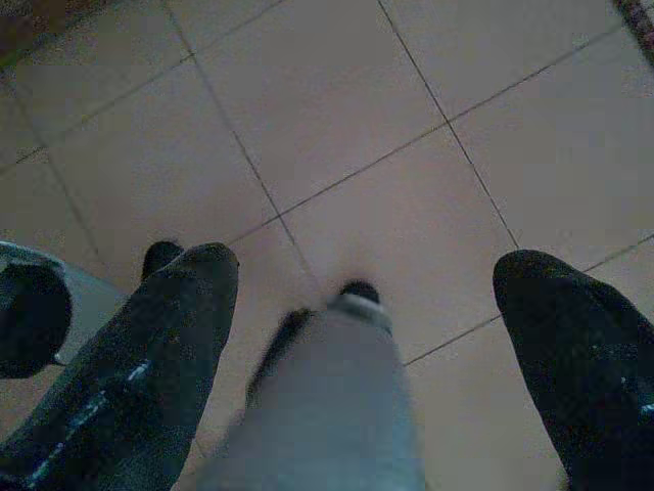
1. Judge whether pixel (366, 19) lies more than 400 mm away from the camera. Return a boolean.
true
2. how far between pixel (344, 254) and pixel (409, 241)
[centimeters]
10.0
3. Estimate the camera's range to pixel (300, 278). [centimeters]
64.4
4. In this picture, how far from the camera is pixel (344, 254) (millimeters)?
638
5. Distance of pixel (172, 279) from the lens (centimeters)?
7.6
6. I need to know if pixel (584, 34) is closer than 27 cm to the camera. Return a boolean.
false
